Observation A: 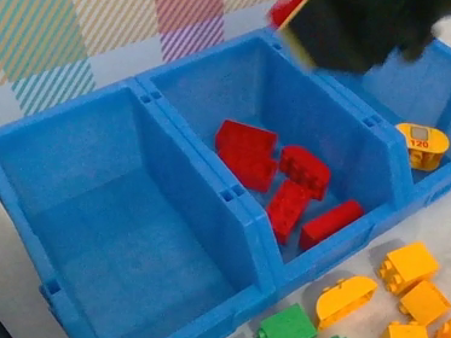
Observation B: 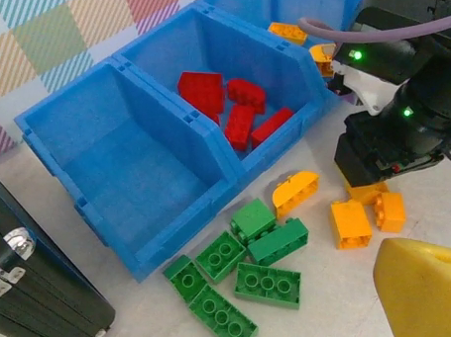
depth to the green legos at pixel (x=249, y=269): 41 cm
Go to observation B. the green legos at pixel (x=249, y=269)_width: 3 cm
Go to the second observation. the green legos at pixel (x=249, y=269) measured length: 6 cm
